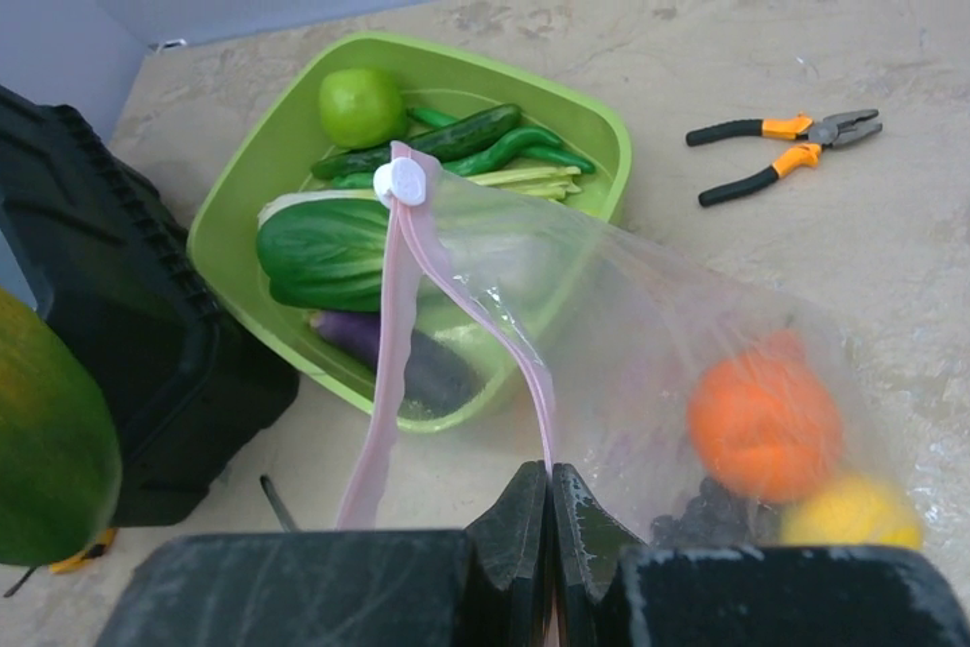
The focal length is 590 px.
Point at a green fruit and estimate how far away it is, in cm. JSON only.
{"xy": [360, 95], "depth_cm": 51.9}
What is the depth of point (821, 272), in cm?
41.8
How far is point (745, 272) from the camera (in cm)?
43.3
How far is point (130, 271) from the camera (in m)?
0.420
